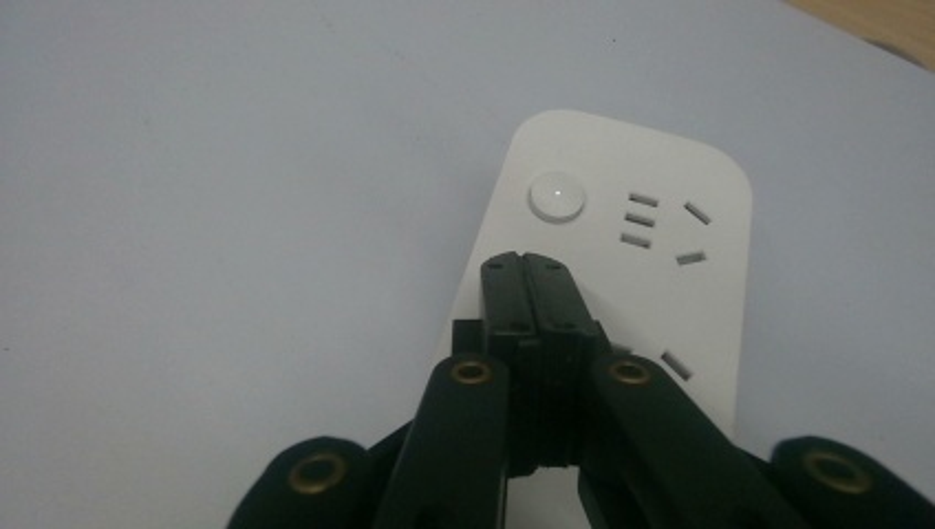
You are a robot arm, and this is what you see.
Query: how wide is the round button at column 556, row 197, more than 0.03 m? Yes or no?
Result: No.
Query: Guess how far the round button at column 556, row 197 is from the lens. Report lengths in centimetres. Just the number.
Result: 12.7
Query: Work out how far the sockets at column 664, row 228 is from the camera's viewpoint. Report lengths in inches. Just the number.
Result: 4.9
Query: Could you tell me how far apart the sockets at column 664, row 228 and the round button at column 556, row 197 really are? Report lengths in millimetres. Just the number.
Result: 29
